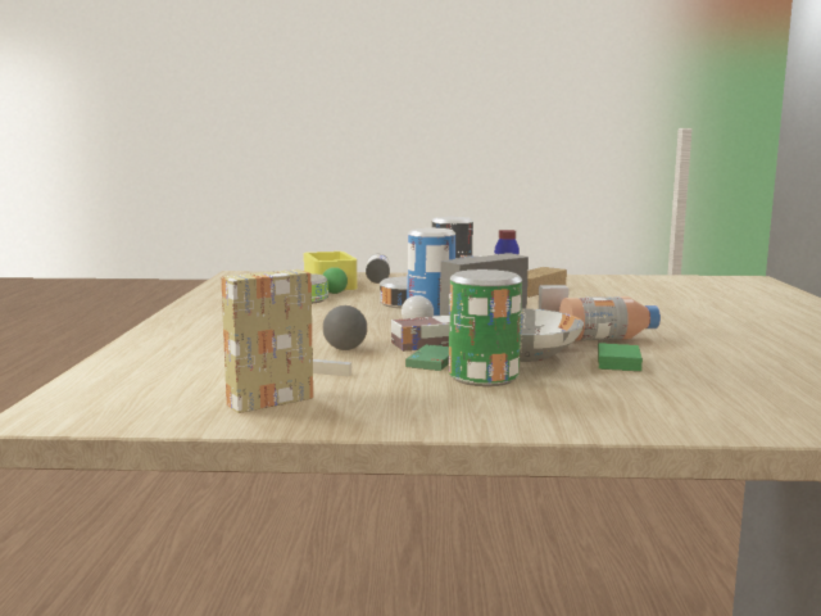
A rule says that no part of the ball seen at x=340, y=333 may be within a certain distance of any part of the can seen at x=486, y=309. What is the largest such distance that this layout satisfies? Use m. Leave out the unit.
0.126
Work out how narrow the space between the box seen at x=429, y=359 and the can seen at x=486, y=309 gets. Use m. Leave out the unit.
0.012
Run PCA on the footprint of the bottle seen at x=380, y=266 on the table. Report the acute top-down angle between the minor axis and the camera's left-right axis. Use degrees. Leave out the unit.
2
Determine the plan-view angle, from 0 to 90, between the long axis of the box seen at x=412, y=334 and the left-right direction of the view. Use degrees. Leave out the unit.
20
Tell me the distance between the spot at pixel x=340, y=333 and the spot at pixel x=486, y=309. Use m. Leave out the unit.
0.204
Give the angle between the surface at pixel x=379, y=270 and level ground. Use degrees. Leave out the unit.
89
